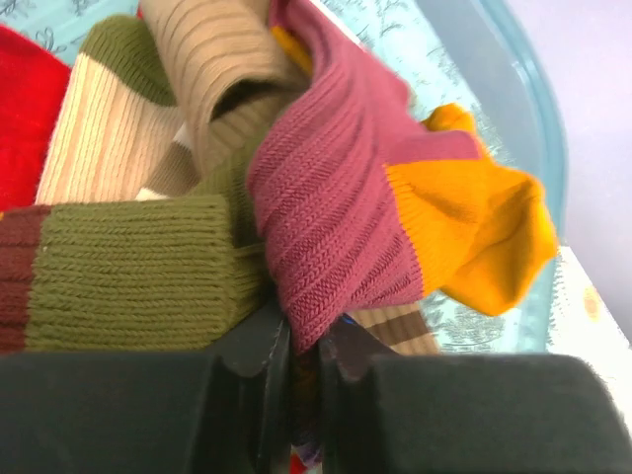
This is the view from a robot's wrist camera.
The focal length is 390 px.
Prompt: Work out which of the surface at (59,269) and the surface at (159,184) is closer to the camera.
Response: the surface at (59,269)

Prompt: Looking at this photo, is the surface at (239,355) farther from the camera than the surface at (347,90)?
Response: no

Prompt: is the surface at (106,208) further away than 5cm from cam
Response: yes

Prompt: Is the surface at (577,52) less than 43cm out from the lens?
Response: yes

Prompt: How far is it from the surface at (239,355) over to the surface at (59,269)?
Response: roughly 4.5cm

